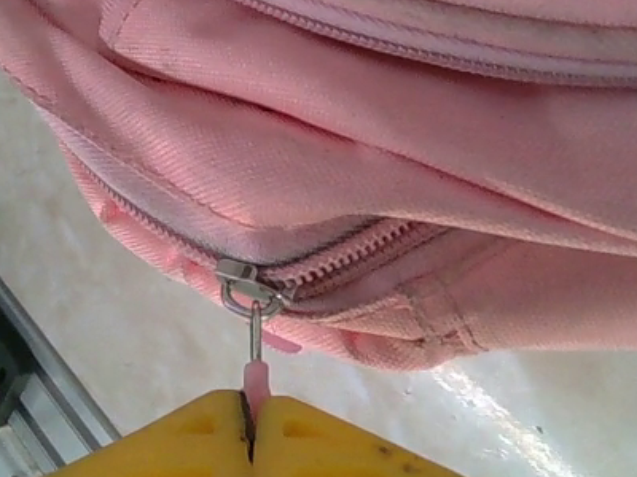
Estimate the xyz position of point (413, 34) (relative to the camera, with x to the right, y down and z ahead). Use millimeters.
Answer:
(13, -28, 87)

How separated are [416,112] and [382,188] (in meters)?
0.012

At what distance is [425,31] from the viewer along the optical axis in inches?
3.39

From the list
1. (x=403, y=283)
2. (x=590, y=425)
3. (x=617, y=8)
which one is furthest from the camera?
(x=590, y=425)

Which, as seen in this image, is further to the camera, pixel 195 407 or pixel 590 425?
pixel 590 425

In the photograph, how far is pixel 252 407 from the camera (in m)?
0.087

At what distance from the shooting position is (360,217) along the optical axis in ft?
0.314

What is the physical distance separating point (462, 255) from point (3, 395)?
0.305 metres

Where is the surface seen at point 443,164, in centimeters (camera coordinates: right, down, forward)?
(1.7, -1.0, 8.7)

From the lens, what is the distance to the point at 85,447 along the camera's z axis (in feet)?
1.020

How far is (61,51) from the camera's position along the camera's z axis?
4.17 inches

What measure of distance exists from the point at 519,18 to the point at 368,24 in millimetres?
20

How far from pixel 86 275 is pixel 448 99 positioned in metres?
0.246

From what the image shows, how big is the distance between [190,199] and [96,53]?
3.3cm

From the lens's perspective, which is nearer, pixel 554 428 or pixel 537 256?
pixel 537 256

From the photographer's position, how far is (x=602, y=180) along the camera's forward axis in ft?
0.274

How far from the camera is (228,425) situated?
0.082 m

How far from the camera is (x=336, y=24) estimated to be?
0.295 ft

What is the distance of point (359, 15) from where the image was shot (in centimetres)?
8.9

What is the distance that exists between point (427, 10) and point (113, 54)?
2.13 inches

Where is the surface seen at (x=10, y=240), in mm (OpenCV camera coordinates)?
(-165, 2, 320)

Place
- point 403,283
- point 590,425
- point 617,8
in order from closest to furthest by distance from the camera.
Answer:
1. point 617,8
2. point 403,283
3. point 590,425

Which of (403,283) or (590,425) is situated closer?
(403,283)
